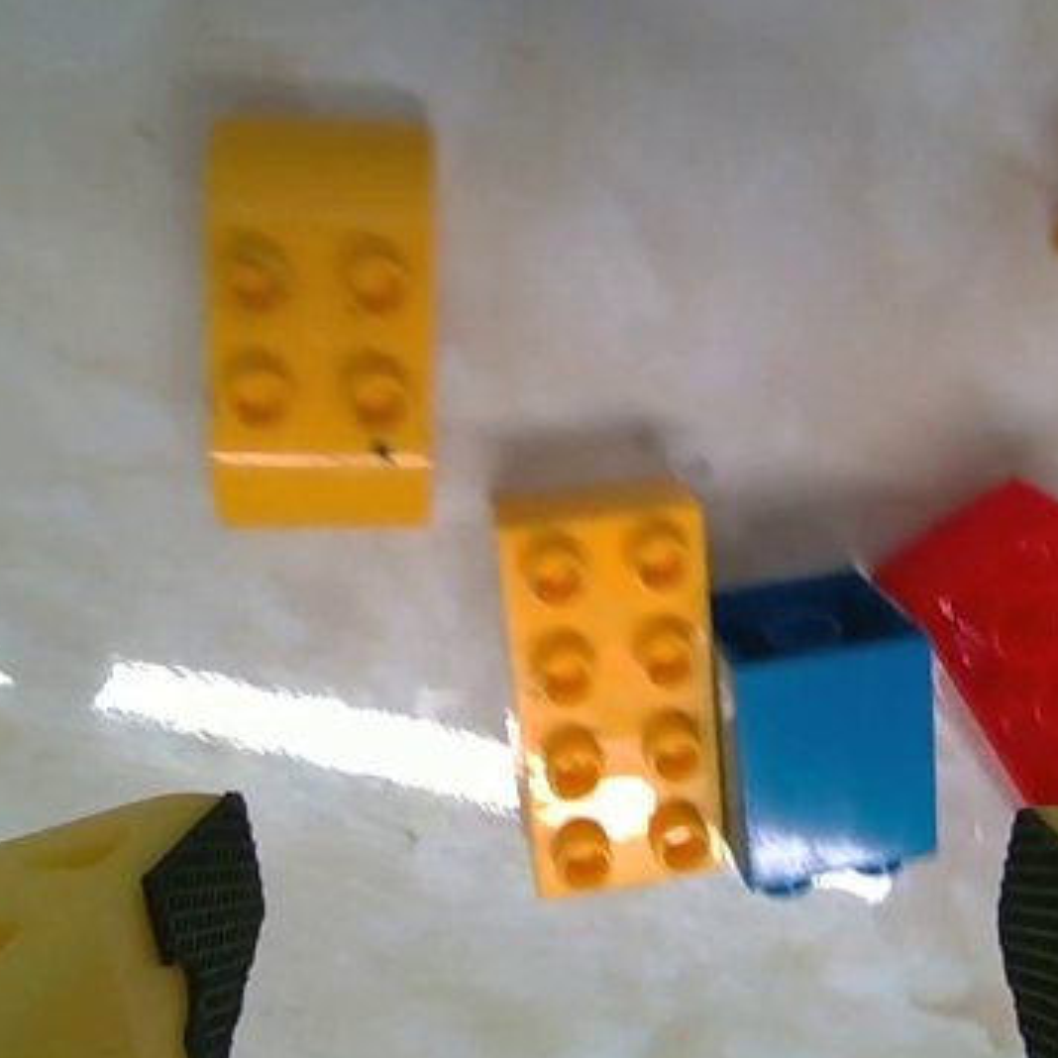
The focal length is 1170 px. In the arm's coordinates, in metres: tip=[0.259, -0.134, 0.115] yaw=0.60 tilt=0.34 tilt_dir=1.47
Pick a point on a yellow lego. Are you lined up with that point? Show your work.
Yellow lego: pixel (322, 274)
Where the gripper would land: (504, 550)
Gap right in the image ≈ -0.025 m
Gap up in the image ≈ 0.041 m
Image right, in the arm's axes = (cos(yaw), sin(yaw)) = (cos(0.60), sin(0.60)) = (0.825, 0.565)
Image up, in the arm's axes = (-sin(yaw), cos(yaw)) = (-0.565, 0.825)
Move = gap right · image right + gap up · image up = -0.025 · (0.825, 0.565) + 0.041 · (-0.565, 0.825) = (-0.044, 0.020) m
Goal = tip + move = (0.259, -0.134) + (-0.044, 0.020) = (0.215, -0.114) m
Distance to move = √((-0.044)² + 0.020²) = 0.048 m
Lined up (within 0.02 m)? 0.048 ≥ 0.02, so no
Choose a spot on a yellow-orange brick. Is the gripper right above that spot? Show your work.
Yellow-orange brick: pixel (604, 569)
Where the gripper would land: (504, 550)
Gap right in the image ≈ 0.015 m
Gap up in the image ≈ -0.003 m
Image right, in the arm's axes = (cos(yaw), sin(yaw)) = (cos(0.60), sin(0.60)) = (0.825, 0.565)
Image up, in the arm's axes = (-sin(yaw), cos(yaw)) = (-0.565, 0.825)
Move = gap right · image right + gap up · image up = 0.015 · (0.825, 0.565) + (-0.003) · (-0.565, 0.825) = (0.014, 0.006) m
Goal = tip + move = (0.259, -0.134) + (0.014, 0.006) = (0.273, -0.128) m
Distance to move = √(0.014² + 0.006²) = 0.015 m
Lined up (within 0.02 m)? 0.015 < 0.02, so yes
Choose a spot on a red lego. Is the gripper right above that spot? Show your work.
Red lego: pixel (1014, 598)
Where the gripper would land: (504, 550)
Gap right in the image ≈ 0.082 m
Gap up in the image ≈ -0.011 m
Image right, in the arm's axes = (cos(yaw), sin(yaw)) = (cos(0.60), sin(0.60)) = (0.825, 0.565)
Image up, in the arm's axes = (-sin(yaw), cos(yaw)) = (-0.565, 0.825)
Move = gap right · image right + gap up · image up = 0.082 · (0.825, 0.565) + (-0.011) · (-0.565, 0.825) = (0.074, 0.037) m
Goal = tip + move = (0.259, -0.134) + (0.074, 0.037) = (0.333, -0.097) m
Distance to move = √(0.074² + 0.037²) = 0.083 m
Lined up (within 0.02 m)? 0.083 ≥ 0.02, so no
